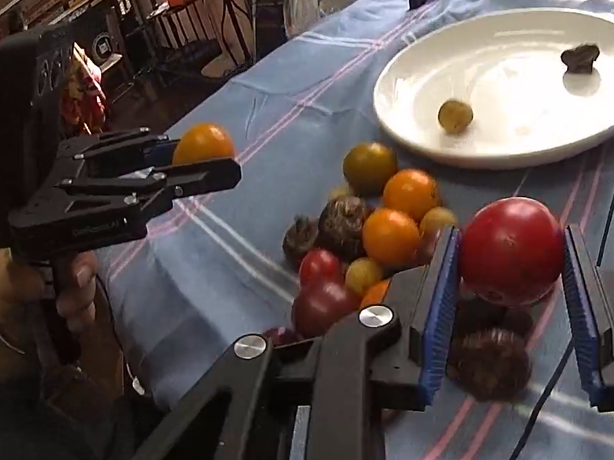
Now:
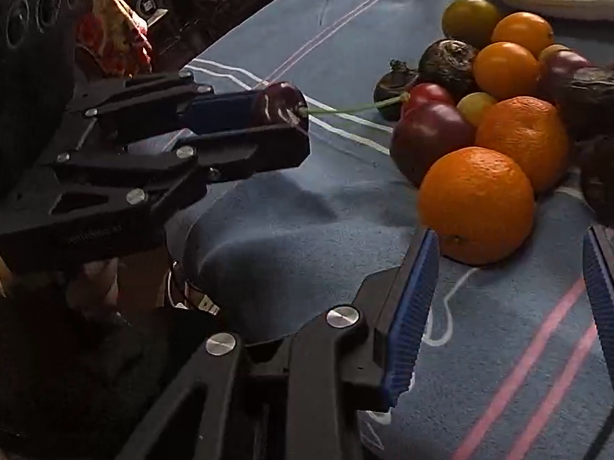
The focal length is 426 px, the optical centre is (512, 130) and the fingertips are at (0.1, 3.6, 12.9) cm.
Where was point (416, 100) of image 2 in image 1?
[312, 268]
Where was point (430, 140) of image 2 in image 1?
[322, 315]
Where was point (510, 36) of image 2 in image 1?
[398, 198]
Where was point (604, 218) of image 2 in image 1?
[466, 388]
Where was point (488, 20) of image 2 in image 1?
[383, 171]
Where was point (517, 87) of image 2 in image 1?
[399, 256]
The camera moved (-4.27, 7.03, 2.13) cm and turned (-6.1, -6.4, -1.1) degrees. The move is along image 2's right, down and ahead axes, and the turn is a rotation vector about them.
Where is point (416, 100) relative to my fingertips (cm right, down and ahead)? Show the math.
In image 1: (312, 268)
Lens distortion: too large to triangulate
Estimated depth ~ 22.1 cm
Right of the camera = (x - centre x) * depth / focal length = (416 - 512) * 22.1 / 426 = -5.0 cm
Down from the camera = (y - centre y) * depth / focal length = (100 - 130) * 22.1 / 426 = -1.6 cm
Offset = (right, down, depth) - fingertips = (-5.0, -1.6, 22.1) - (0.1, 3.6, 12.9) = (-5.1, -5.2, 9.2) cm
Would closing now pinch that exact spot? no
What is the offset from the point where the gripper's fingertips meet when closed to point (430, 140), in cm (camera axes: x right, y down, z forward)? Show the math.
In image 1: (322, 315)
Lens distortion: too large to triangulate
Estimated depth ~ 18.8 cm
Right of the camera = (x - centre x) * depth / focal length = (430 - 512) * 18.8 / 426 = -3.6 cm
Down from the camera = (y - centre y) * depth / focal length = (140 - 130) * 18.8 / 426 = 0.4 cm
Offset = (right, down, depth) - fingertips = (-3.6, 0.4, 18.8) - (0.1, 3.6, 12.9) = (-3.7, -3.2, 5.9) cm
Would closing now pinch that exact spot? no
